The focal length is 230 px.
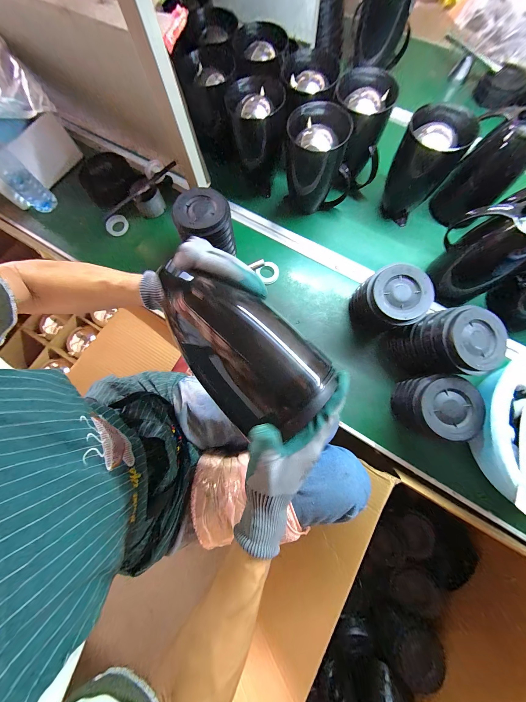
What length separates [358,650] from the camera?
607 millimetres

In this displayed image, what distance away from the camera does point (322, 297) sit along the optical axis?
1.907 ft

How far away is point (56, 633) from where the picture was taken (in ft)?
0.544

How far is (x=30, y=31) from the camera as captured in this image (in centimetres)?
51.1

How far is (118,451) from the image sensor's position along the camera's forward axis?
0.307m

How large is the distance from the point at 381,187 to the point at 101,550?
86.4 centimetres

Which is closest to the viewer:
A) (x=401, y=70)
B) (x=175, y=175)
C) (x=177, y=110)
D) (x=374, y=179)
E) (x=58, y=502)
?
(x=58, y=502)

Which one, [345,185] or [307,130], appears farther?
[345,185]

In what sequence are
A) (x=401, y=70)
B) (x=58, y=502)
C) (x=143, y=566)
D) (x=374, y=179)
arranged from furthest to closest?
1. (x=401, y=70)
2. (x=374, y=179)
3. (x=143, y=566)
4. (x=58, y=502)

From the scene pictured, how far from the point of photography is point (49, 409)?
0.231 meters

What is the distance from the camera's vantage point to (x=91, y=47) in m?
0.462

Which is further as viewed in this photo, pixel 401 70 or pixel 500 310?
pixel 401 70

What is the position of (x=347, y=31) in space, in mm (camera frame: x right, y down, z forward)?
(267, -1011, 733)

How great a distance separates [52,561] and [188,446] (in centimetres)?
28.2

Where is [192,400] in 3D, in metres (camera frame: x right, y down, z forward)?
(-0.135, 0.095, 0.445)

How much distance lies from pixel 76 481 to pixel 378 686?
93.3 centimetres

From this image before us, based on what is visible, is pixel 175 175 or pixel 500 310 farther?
pixel 175 175

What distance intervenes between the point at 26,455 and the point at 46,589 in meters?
0.099

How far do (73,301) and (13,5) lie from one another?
0.727m

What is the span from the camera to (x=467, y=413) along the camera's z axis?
0.414 metres

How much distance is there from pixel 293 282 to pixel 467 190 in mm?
447

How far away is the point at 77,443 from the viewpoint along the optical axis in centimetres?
24.8

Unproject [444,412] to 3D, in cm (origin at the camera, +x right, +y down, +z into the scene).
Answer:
(32.8, 11.0, 41.7)
